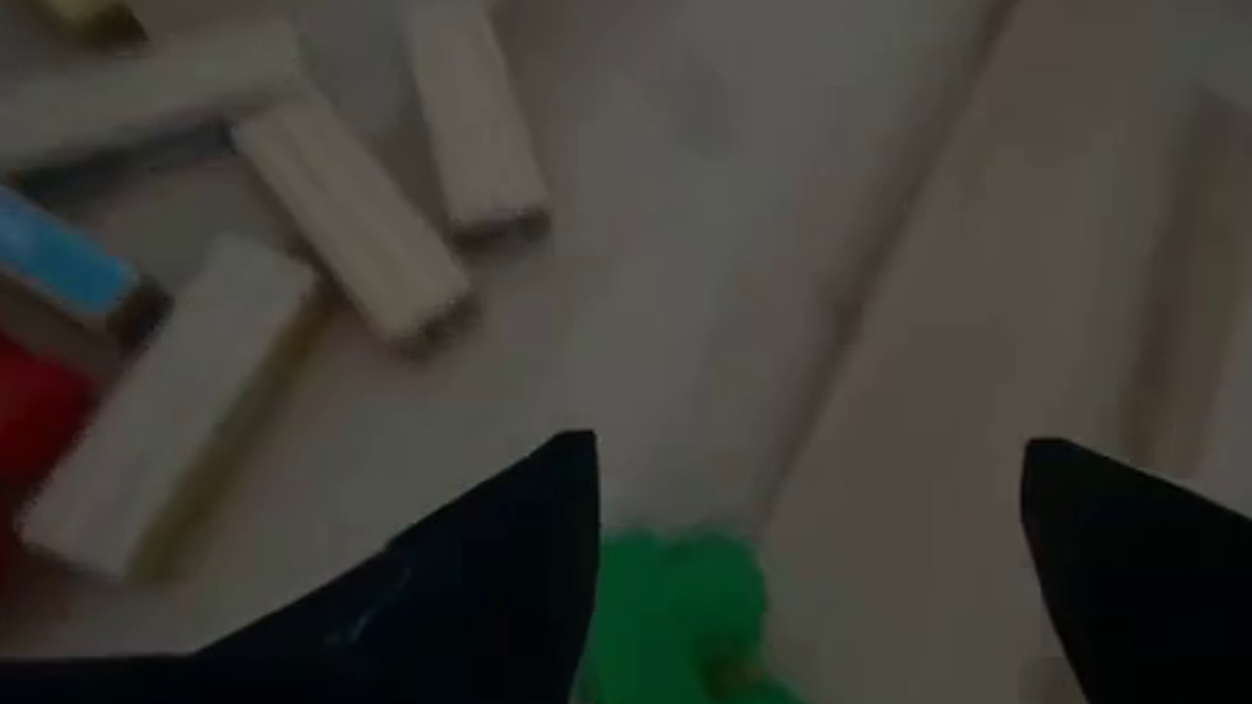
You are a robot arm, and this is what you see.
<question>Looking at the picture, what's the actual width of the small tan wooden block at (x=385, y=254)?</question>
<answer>I'd put it at 2.5 centimetres.</answer>
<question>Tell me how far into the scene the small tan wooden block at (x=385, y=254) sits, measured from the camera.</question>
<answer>It's about 23.0 centimetres away.</answer>
